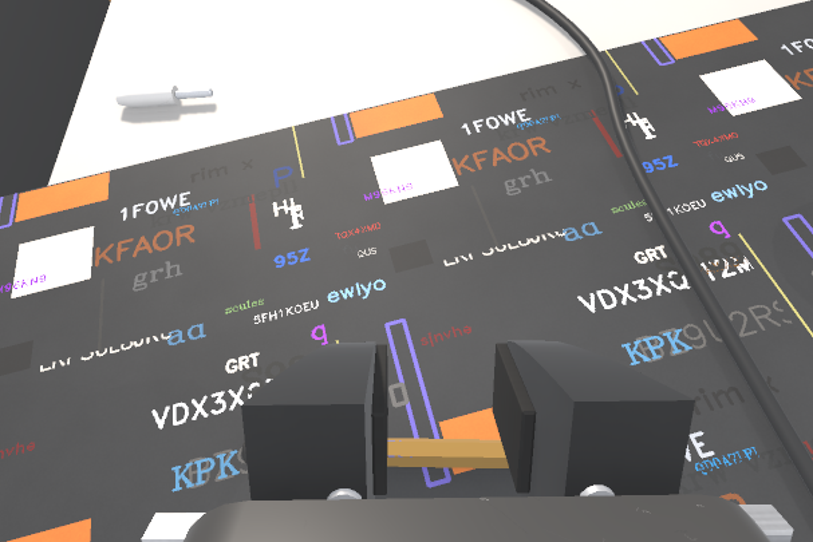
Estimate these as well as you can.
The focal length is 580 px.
Find how much the plug is above or below the end effector axis, per the wrist camera.
A: 56 mm up B: 56 mm down
Answer: A
Is the plug positioned to the left or right of the gripper in this frame?
A: right B: left
Answer: B
distance left right from fingers to the point at x=798, y=84?
A: 165 mm to the right B: 165 mm to the left
Answer: A
